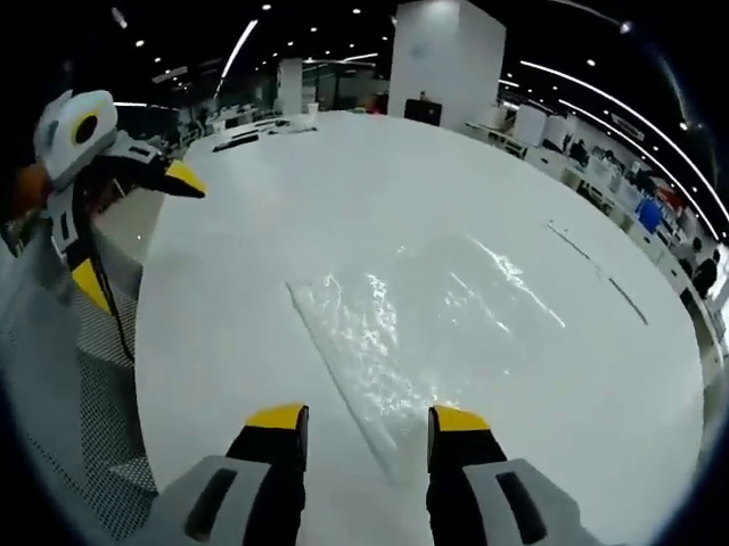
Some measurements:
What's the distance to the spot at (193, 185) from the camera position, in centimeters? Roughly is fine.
approximately 16 centimeters
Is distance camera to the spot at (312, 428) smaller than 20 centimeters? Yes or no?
yes
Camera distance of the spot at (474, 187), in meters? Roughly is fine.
approximately 0.38 meters
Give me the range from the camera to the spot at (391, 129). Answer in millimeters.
approximately 760 millimeters
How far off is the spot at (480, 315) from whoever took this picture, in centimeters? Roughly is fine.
approximately 18 centimeters
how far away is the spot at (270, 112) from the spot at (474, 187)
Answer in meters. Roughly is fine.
approximately 5.48 meters
